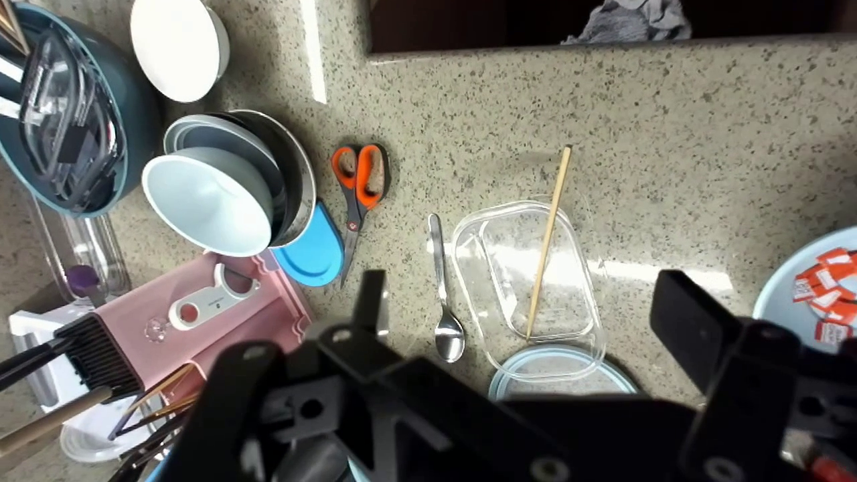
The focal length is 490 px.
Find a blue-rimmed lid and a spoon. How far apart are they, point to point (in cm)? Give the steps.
Blue-rimmed lid: pixel (310, 258), depth ~ 65.6 cm
Spoon: pixel (447, 330), depth ~ 60.2 cm
Offset in the image plane ~ 20.0 cm
Depth offset = 65.6 - 60.2 = 5.4 cm
Distance = sqrt(offset in the image plane**2 + depth offset**2) = sqrt(20.0**2 + 5.4**2) = 20.7 cm
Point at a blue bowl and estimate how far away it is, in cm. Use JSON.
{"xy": [129, 89], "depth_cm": 58.4}
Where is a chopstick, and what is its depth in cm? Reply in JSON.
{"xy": [566, 151], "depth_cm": 40.2}
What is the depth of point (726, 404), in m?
0.086
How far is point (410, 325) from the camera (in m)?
0.641
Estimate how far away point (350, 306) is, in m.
0.669
